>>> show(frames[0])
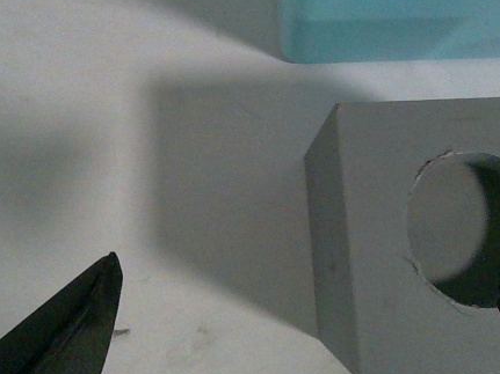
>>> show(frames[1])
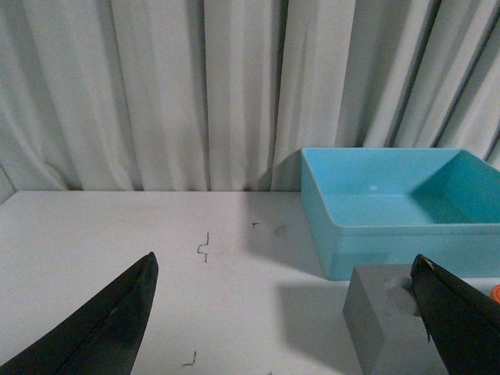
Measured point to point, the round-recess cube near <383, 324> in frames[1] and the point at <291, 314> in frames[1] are 131 millimeters apart.
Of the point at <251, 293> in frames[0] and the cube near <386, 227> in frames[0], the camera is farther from the point at <251, 293> in frames[0].
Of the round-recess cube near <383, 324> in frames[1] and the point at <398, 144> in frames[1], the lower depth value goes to the round-recess cube near <383, 324> in frames[1].
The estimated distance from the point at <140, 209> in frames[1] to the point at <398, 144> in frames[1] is 501 millimeters.
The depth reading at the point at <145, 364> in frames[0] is 220 millimeters.
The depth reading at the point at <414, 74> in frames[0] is 246 millimeters.
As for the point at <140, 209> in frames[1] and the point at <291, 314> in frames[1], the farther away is the point at <140, 209> in frames[1].
